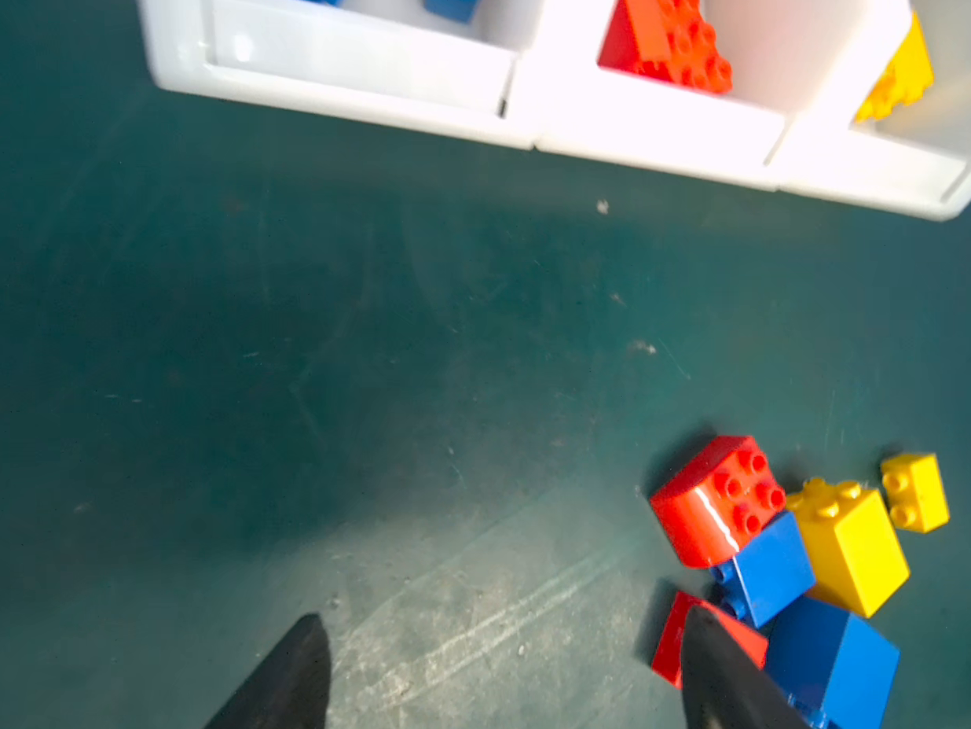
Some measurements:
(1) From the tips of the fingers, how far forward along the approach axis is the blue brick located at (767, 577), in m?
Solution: 0.086
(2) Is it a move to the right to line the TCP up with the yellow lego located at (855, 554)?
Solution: Yes
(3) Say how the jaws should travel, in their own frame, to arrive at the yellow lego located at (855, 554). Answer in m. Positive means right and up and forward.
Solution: 0.147, -0.094, 0.090
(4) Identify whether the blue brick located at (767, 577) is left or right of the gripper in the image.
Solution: right
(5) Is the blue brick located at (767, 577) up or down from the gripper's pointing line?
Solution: down
